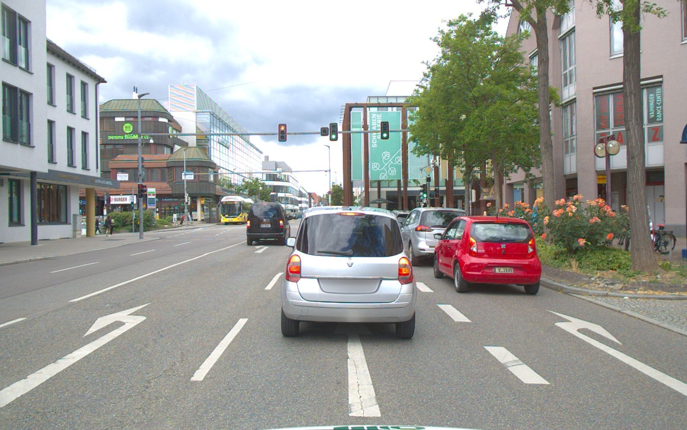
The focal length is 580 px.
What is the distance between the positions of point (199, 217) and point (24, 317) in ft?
217

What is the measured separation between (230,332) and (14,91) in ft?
76.6

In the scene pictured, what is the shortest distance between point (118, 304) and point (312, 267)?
14.1 feet

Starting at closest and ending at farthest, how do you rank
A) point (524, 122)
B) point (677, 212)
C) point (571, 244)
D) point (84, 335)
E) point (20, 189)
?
1. point (84, 335)
2. point (571, 244)
3. point (524, 122)
4. point (677, 212)
5. point (20, 189)

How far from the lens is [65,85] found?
3541cm

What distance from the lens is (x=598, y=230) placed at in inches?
573

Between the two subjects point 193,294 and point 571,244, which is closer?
point 193,294

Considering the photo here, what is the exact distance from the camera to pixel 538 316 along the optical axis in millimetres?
8832

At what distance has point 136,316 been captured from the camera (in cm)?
828

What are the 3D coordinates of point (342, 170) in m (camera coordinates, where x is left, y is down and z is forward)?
(0.82, -5.28, 78.62)

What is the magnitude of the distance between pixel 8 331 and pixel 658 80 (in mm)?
28283

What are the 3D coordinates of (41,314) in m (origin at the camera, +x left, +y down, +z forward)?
(4.47, 1.42, 8.40)

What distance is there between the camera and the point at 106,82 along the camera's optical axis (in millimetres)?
40595

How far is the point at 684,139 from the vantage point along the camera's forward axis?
1804cm

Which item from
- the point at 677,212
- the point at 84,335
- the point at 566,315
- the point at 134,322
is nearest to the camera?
the point at 84,335

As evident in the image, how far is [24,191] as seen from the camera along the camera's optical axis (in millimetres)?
30685

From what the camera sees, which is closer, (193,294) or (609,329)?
(609,329)

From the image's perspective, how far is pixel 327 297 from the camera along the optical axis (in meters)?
6.64

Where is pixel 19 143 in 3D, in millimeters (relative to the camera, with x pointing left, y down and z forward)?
(14472, -2822, 25327)

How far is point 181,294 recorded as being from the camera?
10.4m

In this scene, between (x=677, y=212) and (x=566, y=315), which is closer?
(x=566, y=315)

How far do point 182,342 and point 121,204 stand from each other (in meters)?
70.2

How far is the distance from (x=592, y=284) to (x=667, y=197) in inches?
727
